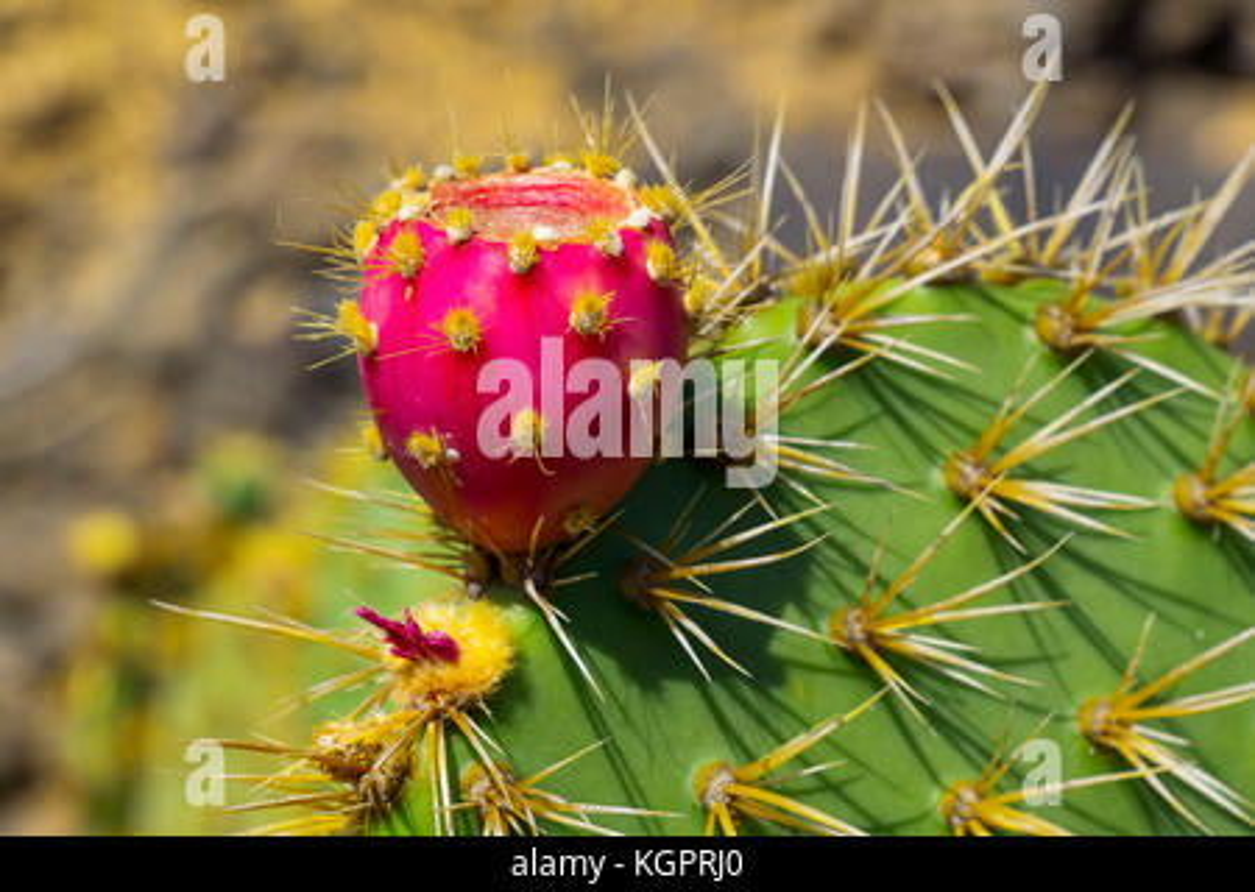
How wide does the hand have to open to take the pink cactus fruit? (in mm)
43 millimeters.

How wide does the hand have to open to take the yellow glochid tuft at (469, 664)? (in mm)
15 millimeters.

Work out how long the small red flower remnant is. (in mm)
15 millimeters.

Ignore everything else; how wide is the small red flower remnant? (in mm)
5 millimeters.

